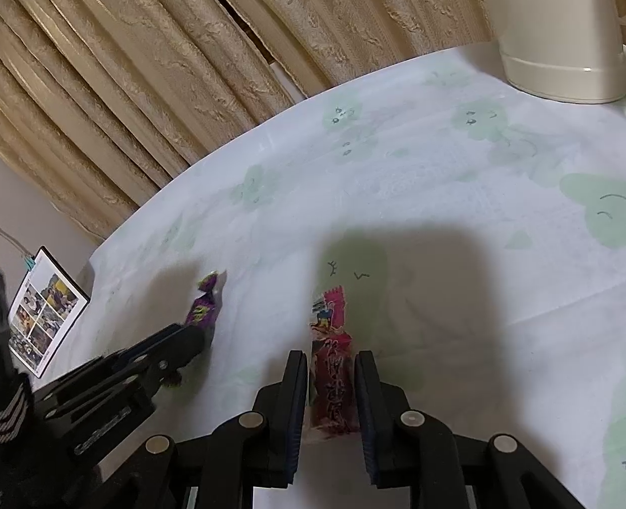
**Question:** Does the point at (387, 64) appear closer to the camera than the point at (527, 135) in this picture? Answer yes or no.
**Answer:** no

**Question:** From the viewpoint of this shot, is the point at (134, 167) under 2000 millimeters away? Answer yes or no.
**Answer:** yes

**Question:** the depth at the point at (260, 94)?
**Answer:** approx. 668 millimeters

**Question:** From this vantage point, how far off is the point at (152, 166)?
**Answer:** approx. 834 millimeters

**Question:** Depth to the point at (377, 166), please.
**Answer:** approx. 209 millimeters

